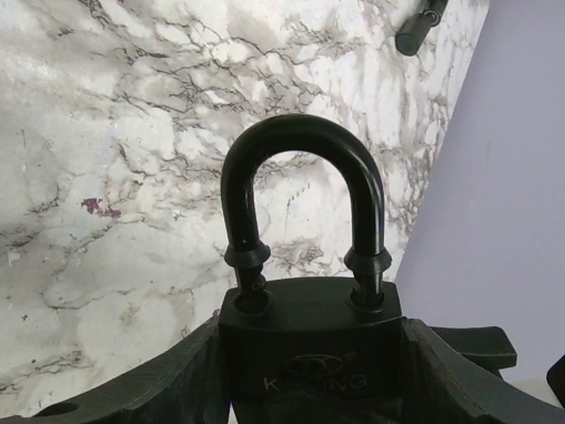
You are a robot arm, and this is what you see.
### How far should the jaws open to grab the black padlock?
4.3 cm

### Tell me how far into the scene the black padlock sits, measured from the camera.
11.8 cm

